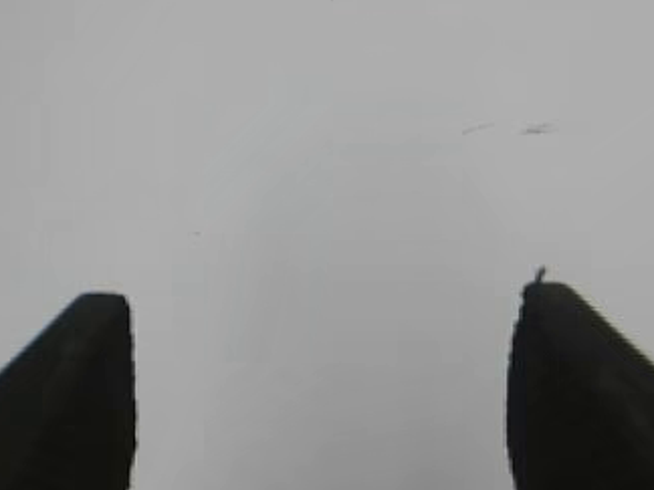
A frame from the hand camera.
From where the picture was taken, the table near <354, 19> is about 40.6 cm away.
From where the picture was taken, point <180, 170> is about 36.9 cm away.
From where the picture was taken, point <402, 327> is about 34.8 cm away.
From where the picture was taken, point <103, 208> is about 36.1 cm away.
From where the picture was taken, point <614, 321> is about 35.4 cm away.
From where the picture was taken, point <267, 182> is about 37.0 cm away.
